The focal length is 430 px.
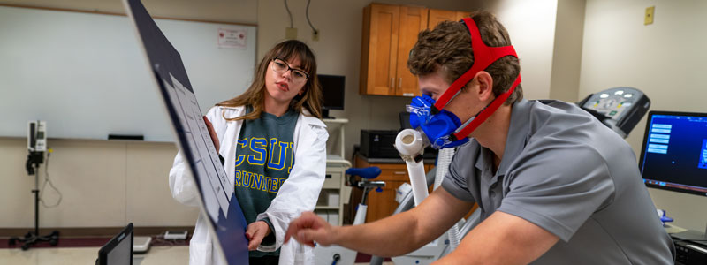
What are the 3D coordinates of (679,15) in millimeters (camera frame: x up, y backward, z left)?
(730, -2678, -2030)

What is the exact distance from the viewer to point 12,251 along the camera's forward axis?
3479 mm

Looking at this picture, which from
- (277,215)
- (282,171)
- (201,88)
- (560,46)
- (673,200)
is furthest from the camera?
(201,88)

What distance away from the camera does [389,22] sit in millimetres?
4215

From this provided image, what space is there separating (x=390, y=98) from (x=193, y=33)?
2.08 metres

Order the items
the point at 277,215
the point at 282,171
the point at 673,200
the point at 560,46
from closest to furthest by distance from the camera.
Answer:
the point at 277,215 < the point at 282,171 < the point at 673,200 < the point at 560,46

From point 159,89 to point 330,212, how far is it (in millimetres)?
3417

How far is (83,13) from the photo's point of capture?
379 cm

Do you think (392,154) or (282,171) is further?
(392,154)

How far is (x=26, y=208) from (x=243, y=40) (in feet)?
8.07

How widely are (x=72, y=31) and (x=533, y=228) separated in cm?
425

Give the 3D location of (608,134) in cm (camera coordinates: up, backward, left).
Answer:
(0, -85, -50)

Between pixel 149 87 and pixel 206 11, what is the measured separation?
2.89 feet

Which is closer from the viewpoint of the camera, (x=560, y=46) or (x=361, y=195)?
(x=560, y=46)

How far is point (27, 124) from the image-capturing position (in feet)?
12.0

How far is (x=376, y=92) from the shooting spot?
4.27 metres

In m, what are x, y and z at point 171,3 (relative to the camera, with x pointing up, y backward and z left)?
(1.20, -4.00, 1.70)

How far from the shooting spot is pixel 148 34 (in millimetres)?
502

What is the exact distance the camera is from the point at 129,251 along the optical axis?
66.3 inches

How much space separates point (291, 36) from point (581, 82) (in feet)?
8.74

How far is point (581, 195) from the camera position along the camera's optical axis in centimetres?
76

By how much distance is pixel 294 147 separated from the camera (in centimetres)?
148
